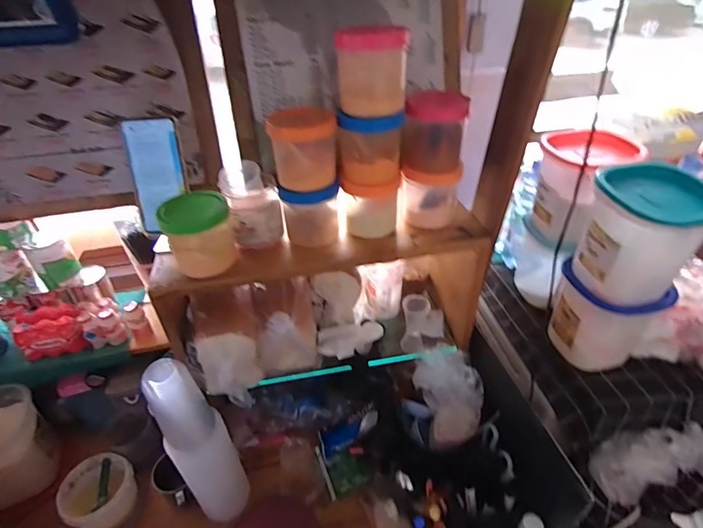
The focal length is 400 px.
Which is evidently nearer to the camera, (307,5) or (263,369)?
(307,5)

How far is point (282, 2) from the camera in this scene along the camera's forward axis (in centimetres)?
55.4

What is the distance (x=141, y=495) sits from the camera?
2.546 ft

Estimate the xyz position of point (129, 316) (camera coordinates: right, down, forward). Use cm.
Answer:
(-45.3, 10.7, 82.6)

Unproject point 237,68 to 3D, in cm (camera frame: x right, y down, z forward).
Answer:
(-16.0, -27.4, 56.6)

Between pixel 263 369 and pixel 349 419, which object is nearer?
pixel 263 369

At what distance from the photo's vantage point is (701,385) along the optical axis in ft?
2.135

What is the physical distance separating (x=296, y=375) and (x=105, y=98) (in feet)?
1.714

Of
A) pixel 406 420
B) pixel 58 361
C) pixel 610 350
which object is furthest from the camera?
pixel 58 361

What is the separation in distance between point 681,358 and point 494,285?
326 mm

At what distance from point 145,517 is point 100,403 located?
25.7 centimetres

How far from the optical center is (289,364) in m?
0.697

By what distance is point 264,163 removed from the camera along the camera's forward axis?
60.5cm

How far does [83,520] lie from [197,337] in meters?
0.419

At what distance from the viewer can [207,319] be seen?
0.622 meters

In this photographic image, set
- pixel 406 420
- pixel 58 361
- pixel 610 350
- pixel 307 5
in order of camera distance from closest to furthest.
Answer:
pixel 307 5
pixel 610 350
pixel 406 420
pixel 58 361

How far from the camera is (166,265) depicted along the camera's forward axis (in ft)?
1.951

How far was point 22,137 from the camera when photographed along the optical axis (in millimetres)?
545

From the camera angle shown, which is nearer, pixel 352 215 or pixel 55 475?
pixel 352 215

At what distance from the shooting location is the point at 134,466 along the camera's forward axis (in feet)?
2.601

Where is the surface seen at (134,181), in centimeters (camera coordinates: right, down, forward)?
(-29.9, -11.3, 55.7)

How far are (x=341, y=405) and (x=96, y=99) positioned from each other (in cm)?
68.7

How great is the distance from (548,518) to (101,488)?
791 mm
